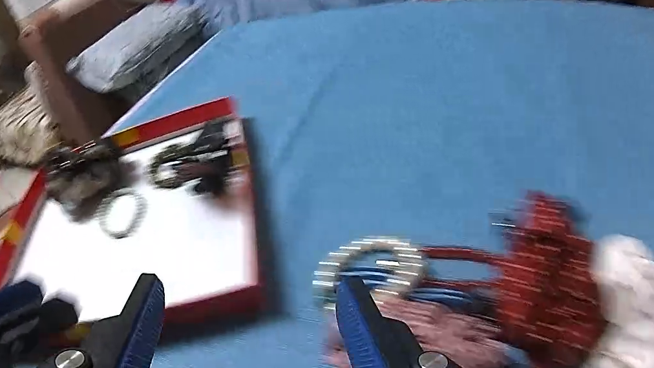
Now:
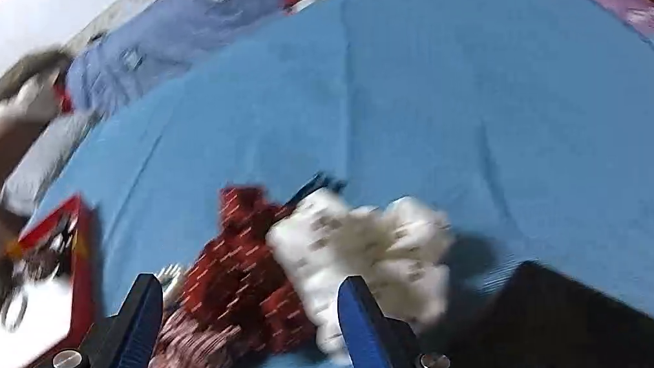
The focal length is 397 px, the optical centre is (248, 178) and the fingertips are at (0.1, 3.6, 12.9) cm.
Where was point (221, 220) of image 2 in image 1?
[534, 223]
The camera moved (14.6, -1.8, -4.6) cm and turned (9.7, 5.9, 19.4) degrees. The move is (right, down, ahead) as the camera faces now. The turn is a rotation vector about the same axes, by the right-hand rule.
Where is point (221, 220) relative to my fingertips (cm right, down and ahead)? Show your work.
In image 1: (534, 223)
Lens distortion: too large to triangulate
Depth ≈ 22.0 cm
Right of the camera = (x − centre x) × depth ÷ focal length = (221 − 248) × 22.0 ÷ 397 = -1.5 cm
Down from the camera = (y − centre y) × depth ÷ focal length = (220 − 178) × 22.0 ÷ 397 = 2.3 cm
From the fingertips = (right, down, depth) − fingertips = (-1.5, 2.3, 22.0) − (0.1, 3.6, 12.9) = (-1.6, -1.3, 9.1) cm
Would the fingertips close on that exact spot? no
